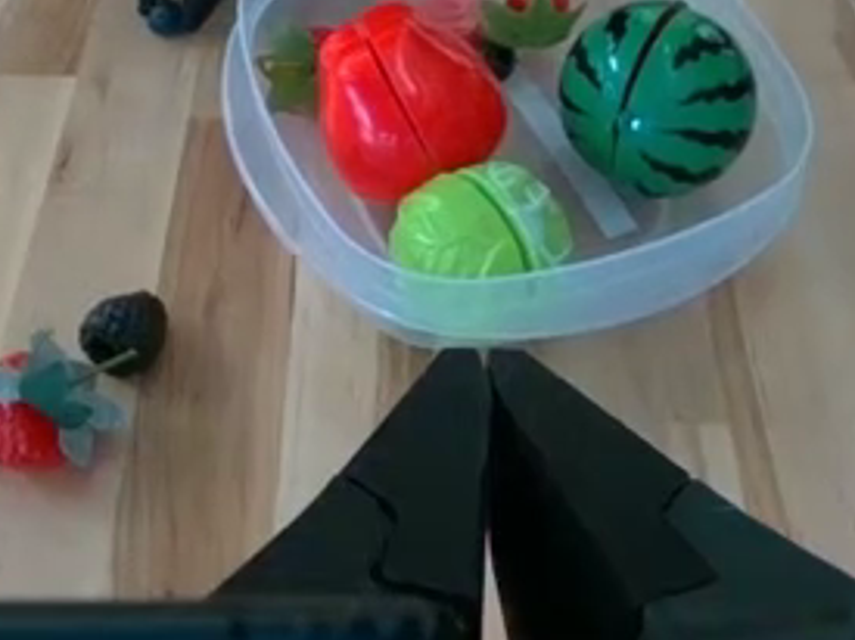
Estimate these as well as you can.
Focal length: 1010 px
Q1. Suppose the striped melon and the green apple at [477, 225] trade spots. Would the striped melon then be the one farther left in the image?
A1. Yes

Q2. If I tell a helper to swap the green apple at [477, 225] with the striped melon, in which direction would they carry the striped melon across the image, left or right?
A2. Left

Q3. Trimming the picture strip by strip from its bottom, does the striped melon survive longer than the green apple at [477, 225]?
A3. Yes

